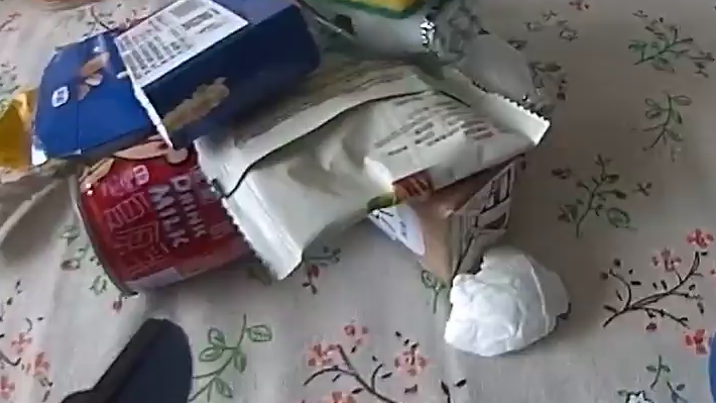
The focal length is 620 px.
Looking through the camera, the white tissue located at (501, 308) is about eight inches away.
